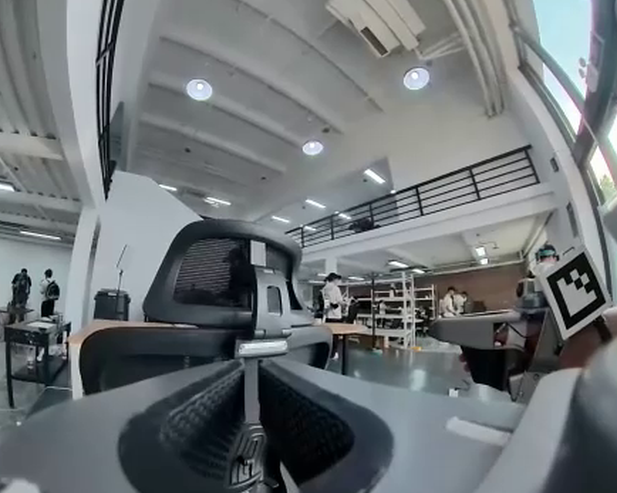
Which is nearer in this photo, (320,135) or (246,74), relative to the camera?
(246,74)

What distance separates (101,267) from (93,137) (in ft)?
7.871

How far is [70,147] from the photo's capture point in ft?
3.506

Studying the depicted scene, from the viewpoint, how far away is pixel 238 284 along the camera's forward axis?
0.331 metres

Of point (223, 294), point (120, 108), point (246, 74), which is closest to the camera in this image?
point (223, 294)

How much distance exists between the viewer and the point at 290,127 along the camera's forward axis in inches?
233.80

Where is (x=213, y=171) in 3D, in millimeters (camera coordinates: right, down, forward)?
(-3348, -2840, 7120)

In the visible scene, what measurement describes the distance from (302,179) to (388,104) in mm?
3638

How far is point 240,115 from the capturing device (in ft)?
17.049

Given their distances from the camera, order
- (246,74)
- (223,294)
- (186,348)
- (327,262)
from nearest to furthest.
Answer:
(186,348) < (223,294) < (246,74) < (327,262)

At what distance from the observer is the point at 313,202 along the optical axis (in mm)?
9036

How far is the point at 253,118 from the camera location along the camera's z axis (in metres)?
5.379

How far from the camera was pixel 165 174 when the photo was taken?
6610 millimetres

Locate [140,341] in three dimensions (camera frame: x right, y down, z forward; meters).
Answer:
(-0.203, 0.121, 0.197)

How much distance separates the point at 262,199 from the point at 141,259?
6.244 m

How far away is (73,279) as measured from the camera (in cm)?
175.3

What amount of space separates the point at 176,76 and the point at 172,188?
15.636ft

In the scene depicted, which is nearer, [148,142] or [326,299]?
[326,299]

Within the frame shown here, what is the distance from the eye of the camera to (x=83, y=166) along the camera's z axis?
53.51 inches

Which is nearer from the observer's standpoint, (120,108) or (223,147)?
(120,108)

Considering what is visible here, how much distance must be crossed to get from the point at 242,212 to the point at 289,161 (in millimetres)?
3545

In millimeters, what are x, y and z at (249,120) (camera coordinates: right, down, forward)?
(-1485, -3572, 5376)

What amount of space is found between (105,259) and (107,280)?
395 millimetres
